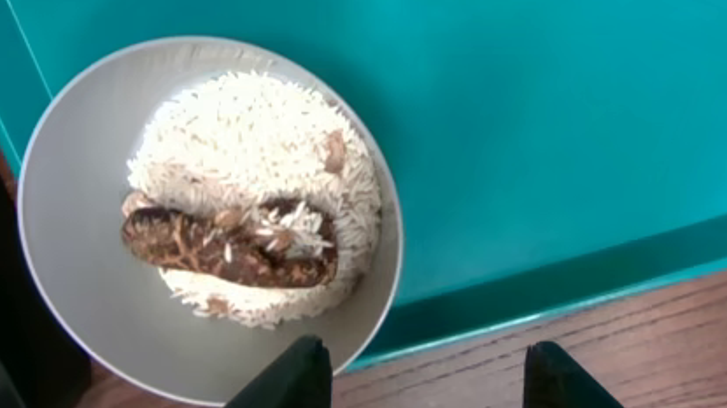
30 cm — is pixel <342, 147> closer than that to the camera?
yes

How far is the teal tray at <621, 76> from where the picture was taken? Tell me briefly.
Its depth is about 19.0 cm.

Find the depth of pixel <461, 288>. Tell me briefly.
Roughly 22.1 cm from the viewpoint.

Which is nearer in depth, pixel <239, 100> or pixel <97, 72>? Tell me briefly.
Pixel <97, 72> is closer.

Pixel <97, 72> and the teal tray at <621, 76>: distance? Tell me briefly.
Straight line: 16.9 cm.

